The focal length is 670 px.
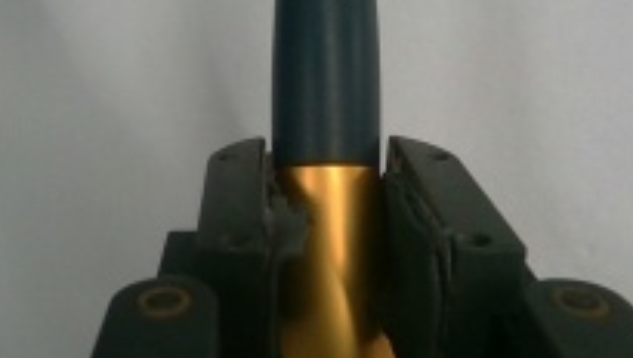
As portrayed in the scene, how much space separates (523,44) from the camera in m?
0.182

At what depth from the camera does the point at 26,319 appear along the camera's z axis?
16.9 centimetres

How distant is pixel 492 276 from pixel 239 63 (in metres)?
0.121

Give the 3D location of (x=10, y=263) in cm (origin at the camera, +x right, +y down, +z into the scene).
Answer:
(-8.0, 2.2, 17.1)

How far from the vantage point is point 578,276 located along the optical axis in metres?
0.173

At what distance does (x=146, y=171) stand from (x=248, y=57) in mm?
41

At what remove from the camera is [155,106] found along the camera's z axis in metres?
0.177

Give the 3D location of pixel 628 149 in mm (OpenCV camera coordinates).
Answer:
(80, -8, 178)

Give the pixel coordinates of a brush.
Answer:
[322, 29]

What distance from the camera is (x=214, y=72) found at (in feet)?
0.585

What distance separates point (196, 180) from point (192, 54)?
35 mm

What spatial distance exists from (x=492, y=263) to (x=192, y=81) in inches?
4.83

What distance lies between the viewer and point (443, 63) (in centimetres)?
18.0

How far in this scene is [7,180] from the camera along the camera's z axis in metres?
0.173

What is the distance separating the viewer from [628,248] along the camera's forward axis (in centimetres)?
17.5
